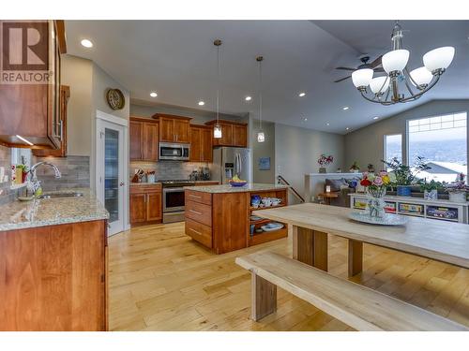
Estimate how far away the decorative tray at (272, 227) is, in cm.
358.4
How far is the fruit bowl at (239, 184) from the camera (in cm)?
346.8
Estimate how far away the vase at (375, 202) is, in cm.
174.9
